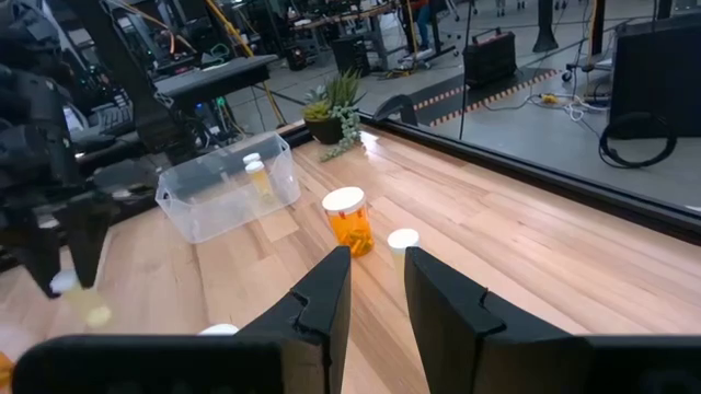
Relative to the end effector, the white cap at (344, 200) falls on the left.
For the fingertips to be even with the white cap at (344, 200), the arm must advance 10 inches.
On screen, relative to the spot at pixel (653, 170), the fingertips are lower.
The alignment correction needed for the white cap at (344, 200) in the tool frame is 1 inch to the left and 3 inches down.
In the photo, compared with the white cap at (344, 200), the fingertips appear lower.
